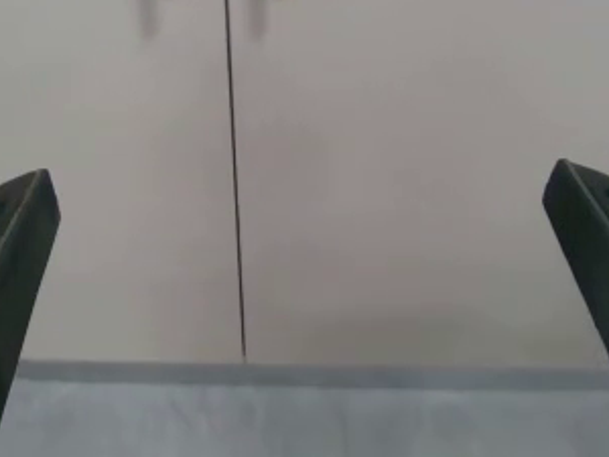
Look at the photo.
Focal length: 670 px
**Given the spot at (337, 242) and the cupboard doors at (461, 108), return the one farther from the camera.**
spot at (337, 242)

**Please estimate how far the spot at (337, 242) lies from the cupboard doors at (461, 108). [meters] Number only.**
0.170

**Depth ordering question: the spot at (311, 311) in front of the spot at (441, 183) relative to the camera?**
no

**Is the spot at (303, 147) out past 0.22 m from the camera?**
yes

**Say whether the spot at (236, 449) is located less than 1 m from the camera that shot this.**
yes

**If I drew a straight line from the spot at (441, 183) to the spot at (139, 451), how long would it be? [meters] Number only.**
0.490

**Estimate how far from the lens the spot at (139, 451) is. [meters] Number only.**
0.778

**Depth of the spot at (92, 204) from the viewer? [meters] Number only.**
0.561

